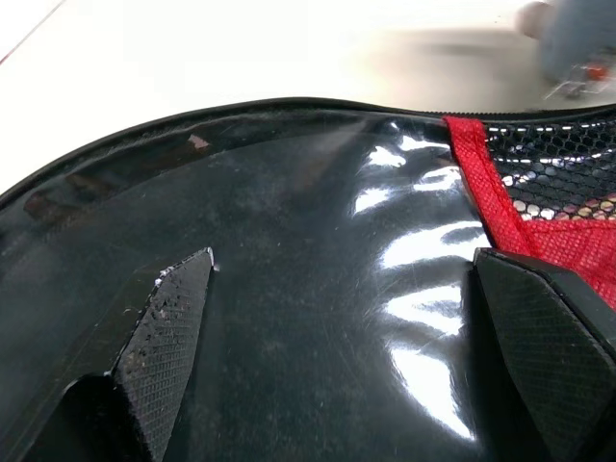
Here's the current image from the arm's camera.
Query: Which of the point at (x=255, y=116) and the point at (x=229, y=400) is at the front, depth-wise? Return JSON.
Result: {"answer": "point at (x=229, y=400)"}
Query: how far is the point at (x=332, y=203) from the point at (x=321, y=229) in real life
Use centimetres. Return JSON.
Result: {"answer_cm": 0.9}
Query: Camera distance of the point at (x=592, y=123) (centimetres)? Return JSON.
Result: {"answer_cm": 12.4}
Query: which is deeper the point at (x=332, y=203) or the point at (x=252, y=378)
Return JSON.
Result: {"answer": "point at (x=332, y=203)"}
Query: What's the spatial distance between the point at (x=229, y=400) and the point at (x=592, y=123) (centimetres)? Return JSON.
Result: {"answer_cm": 14.0}
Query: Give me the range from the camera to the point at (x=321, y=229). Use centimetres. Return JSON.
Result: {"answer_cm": 11.1}
